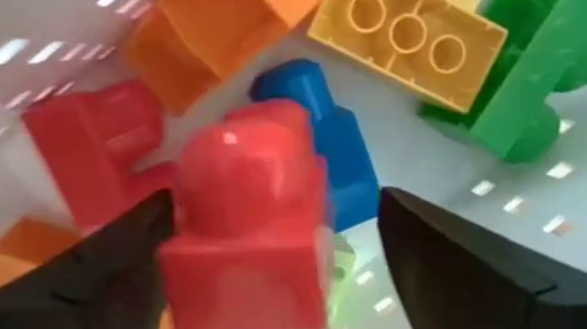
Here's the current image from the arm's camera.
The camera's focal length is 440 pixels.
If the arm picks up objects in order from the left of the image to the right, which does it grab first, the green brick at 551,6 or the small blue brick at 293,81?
the small blue brick
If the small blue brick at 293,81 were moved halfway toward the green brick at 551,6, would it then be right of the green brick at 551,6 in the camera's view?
no
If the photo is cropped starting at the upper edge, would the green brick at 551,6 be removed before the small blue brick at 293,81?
yes
